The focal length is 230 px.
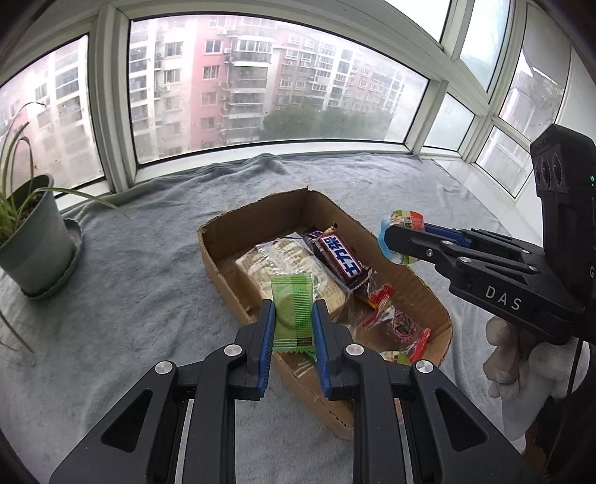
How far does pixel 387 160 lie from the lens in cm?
61.4

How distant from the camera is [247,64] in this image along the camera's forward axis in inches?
12.36

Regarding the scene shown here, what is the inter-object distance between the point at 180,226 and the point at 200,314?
5.61 inches

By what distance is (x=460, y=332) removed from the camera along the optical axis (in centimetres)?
24.9

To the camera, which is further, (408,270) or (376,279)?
(376,279)

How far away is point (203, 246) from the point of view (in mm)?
203

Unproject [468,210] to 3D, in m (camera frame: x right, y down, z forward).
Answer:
(0.528, -0.111, 0.541)

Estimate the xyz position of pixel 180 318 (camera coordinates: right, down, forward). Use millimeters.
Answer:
(-120, 75, 214)

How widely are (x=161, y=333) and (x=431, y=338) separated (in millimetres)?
301

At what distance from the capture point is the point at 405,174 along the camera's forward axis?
57.8 centimetres

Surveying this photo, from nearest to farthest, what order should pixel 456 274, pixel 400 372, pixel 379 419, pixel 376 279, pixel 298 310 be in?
pixel 379 419, pixel 400 372, pixel 456 274, pixel 298 310, pixel 376 279

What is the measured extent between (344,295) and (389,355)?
79 millimetres

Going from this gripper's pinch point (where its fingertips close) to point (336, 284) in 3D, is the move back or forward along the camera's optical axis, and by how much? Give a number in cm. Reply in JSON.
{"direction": "forward", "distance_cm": 9.4}

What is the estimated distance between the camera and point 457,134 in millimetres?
895

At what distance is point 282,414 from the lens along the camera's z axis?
17.1 centimetres

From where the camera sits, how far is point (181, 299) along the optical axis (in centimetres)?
22.9

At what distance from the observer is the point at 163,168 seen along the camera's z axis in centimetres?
35.9

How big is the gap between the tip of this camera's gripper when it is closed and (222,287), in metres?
0.094

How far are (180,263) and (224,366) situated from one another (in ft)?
0.730

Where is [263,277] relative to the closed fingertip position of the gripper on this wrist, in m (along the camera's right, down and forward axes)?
(-0.029, -0.006, 0.092)

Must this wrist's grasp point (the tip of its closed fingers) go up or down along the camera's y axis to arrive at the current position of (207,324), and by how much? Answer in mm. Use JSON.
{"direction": "down", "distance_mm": 45}

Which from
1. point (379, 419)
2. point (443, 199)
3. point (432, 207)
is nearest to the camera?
point (379, 419)

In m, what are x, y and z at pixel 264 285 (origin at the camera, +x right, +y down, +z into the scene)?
(-0.028, 0.037, 0.217)

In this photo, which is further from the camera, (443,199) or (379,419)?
(443,199)

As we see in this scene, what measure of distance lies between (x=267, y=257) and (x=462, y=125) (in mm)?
1308

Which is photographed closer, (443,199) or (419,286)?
(419,286)

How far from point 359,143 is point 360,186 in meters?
0.235
